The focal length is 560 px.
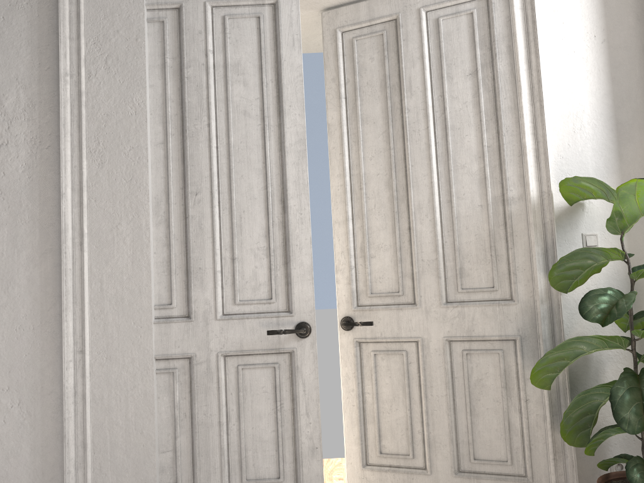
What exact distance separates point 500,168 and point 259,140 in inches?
48.6

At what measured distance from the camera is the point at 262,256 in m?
2.76

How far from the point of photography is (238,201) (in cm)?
279

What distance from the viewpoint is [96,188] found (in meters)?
2.75

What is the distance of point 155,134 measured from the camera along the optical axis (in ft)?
9.23

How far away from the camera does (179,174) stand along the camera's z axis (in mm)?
2796

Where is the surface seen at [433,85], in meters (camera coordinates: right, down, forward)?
(0.60, -0.86, 3.00)

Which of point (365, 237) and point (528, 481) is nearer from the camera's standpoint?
point (528, 481)

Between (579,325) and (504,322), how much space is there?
13.6 inches

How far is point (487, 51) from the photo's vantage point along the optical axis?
9.51 feet

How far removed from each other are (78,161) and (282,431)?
1.65 m

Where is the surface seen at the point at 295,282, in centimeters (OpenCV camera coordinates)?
(-13, 18, 273)

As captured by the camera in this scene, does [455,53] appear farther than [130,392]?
Yes

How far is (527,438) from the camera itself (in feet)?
8.83

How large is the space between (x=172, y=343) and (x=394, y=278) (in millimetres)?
1200

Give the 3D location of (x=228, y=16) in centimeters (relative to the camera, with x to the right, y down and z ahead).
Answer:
(-48, -118, 286)

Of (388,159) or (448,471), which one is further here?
(388,159)

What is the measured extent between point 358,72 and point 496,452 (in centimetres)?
216

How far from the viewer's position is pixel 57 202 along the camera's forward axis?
2743 millimetres

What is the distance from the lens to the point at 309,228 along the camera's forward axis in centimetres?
276

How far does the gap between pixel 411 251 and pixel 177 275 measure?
1223mm
